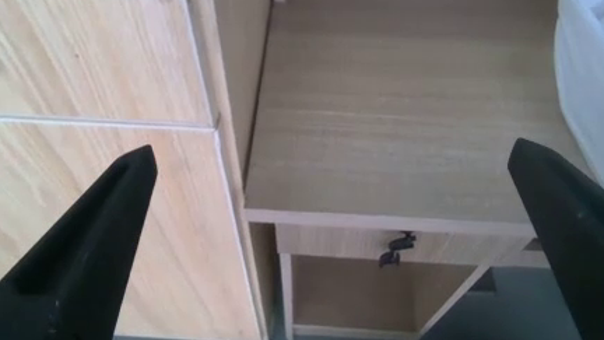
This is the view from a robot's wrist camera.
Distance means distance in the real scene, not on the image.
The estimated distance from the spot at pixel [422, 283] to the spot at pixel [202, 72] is 74.5 cm.
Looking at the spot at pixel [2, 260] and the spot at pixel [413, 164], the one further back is the spot at pixel [2, 260].
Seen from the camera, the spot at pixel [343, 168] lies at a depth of 49.5 cm.
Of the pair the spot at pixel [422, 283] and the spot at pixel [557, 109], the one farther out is the spot at pixel [422, 283].
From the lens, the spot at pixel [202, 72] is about 32.8 cm away.
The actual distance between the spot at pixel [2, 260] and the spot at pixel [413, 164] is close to 61.2 cm.
